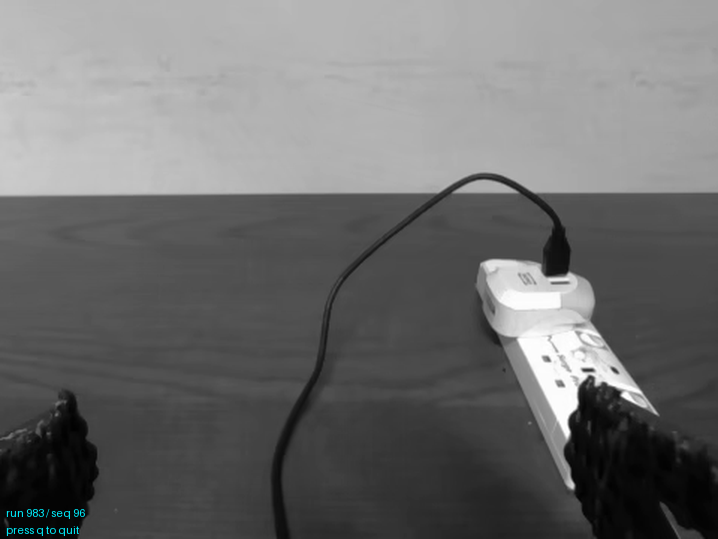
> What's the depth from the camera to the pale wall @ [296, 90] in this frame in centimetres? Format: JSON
{"answer_cm": 54.7}
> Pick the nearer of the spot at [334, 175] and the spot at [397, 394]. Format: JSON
{"answer": "spot at [397, 394]"}
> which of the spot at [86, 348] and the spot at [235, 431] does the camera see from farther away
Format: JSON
{"answer": "spot at [86, 348]"}
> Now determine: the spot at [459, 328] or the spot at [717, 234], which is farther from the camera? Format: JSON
{"answer": "spot at [717, 234]"}
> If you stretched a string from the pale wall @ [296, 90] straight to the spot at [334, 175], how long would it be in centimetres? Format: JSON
{"answer_cm": 11.1}
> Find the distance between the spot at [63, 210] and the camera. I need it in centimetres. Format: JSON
{"answer_cm": 56.5}
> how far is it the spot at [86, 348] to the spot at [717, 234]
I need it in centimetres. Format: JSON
{"answer_cm": 61.0}
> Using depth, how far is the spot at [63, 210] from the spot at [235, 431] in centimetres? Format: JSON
{"answer_cm": 42.8}
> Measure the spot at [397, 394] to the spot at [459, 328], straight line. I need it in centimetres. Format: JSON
{"answer_cm": 8.8}
